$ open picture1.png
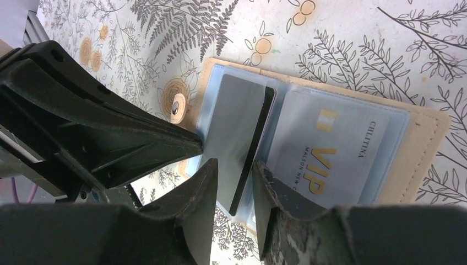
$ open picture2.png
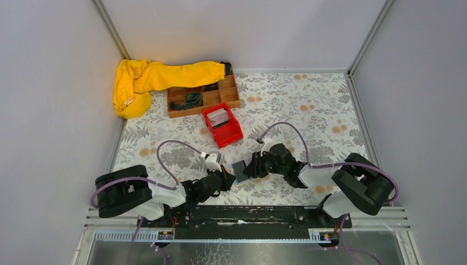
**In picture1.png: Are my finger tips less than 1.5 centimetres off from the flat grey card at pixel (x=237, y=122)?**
nope

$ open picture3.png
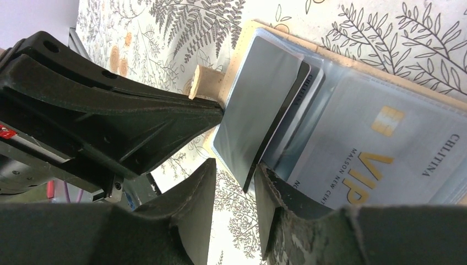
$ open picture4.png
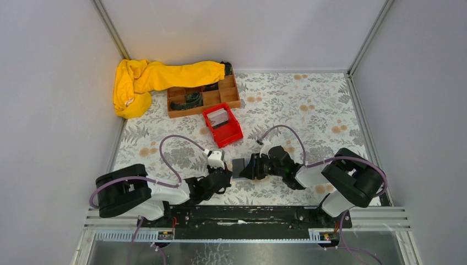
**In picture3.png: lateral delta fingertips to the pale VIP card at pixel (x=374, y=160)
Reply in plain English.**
Something like 6.1 centimetres right.

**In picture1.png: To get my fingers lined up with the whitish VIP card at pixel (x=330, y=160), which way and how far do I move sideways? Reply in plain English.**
5.2 centimetres right to line up with the whitish VIP card at pixel (x=330, y=160).

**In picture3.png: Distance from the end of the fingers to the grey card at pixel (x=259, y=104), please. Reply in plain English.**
approx 4.0 centimetres

